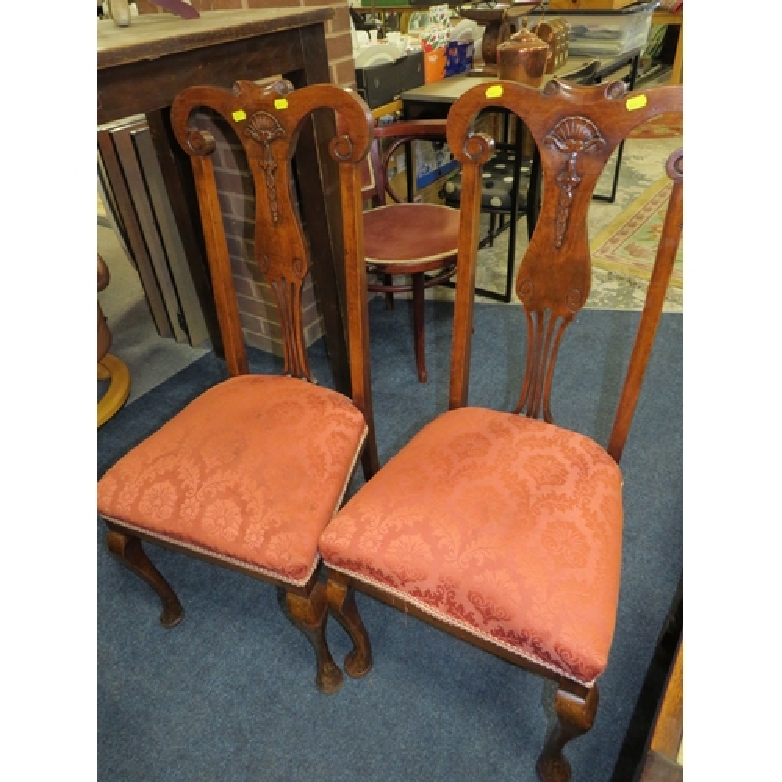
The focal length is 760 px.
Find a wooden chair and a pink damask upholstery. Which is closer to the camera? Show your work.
Wooden chair: pixel (257, 424), depth ≈ 135.3 cm
Pink damask upholstery: pixel (496, 535), depth ≈ 112.8 cm
Comparison: 112.8 < 135.3
Answer: pink damask upholstery
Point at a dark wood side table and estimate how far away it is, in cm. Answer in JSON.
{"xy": [225, 61], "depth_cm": 141.2}
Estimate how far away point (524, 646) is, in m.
1.071
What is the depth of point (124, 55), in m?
1.238
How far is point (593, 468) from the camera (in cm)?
124.0
